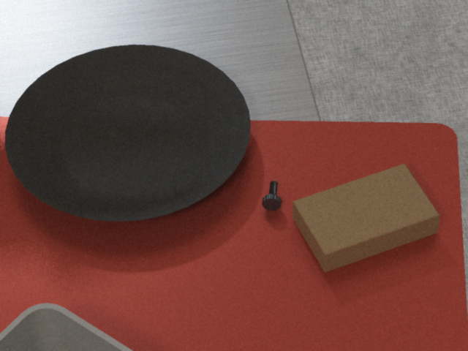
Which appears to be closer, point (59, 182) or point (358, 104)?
point (59, 182)

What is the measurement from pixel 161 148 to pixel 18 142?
0.362 feet

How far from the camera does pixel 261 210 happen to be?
1.168m

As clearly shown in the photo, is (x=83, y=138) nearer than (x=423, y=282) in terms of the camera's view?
No

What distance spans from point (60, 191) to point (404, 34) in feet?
4.626

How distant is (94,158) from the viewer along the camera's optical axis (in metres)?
1.205

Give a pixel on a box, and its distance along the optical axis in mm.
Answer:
(365,217), 1132 mm

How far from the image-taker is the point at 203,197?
1150 mm

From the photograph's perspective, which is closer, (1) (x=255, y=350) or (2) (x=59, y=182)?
(1) (x=255, y=350)

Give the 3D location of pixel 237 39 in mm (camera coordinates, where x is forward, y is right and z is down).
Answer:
(1299, 3, -114)

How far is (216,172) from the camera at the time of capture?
117.3cm

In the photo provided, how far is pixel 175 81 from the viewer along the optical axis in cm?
124.9

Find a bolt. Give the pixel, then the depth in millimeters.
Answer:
[272, 198], 1157 millimeters

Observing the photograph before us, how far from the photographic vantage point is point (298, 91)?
1255mm

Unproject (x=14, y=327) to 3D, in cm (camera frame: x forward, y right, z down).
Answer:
(101.0, -14.2, 9.8)

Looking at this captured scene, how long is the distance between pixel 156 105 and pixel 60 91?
7.7 centimetres

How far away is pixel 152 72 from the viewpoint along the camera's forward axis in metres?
1.255

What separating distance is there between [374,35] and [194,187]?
1.378m

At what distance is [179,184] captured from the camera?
1.179 m
